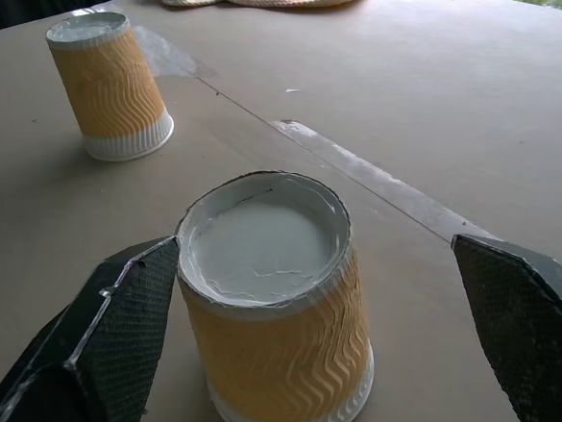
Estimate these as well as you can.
I want to know how far the cup located at (273, 299) is from the camera. Answer in a sentence.
From the viewpoint of this photo, the cup located at (273, 299) is 10.0 cm away.
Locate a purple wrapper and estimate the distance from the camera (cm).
I can't spot any purple wrapper.
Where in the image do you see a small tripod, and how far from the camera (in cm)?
The camera can't see the small tripod from here.
